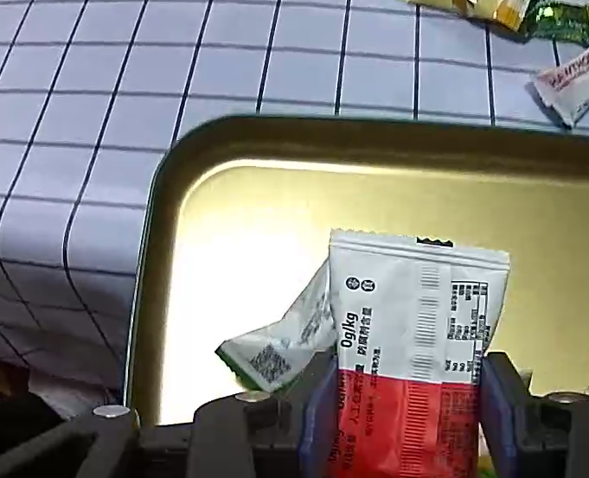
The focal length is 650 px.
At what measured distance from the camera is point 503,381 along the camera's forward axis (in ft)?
0.38

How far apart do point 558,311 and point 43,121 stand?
27.9cm

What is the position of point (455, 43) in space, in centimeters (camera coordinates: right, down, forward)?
(8.7, -10.9, 34.1)

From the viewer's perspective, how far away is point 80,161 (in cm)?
31.8

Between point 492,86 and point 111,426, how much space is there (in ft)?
0.95

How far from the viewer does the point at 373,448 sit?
0.14 metres

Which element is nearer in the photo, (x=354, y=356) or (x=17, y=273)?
(x=354, y=356)

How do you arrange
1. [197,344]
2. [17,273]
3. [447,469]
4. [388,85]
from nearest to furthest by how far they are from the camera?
[447,469] < [197,344] < [17,273] < [388,85]

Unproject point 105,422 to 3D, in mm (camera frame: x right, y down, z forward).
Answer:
(-31, 29, 97)

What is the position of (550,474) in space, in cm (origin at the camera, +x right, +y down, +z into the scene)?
(3.9, 3.8, 9.2)

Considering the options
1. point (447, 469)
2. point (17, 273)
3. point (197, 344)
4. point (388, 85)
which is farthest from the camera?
point (388, 85)

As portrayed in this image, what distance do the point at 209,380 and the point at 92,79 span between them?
183mm

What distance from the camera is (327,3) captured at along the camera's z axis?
0.35 metres

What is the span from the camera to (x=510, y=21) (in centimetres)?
33.1

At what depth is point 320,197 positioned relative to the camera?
0.948ft

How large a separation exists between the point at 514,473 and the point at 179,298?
0.20 meters

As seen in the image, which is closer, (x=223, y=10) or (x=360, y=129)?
(x=360, y=129)

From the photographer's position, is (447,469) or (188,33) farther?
(188,33)

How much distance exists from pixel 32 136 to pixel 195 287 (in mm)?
135

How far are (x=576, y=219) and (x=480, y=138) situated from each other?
6.3 centimetres

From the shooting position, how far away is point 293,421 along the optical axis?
106 mm

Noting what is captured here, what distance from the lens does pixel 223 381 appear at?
0.26m

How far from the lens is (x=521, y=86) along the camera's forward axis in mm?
327
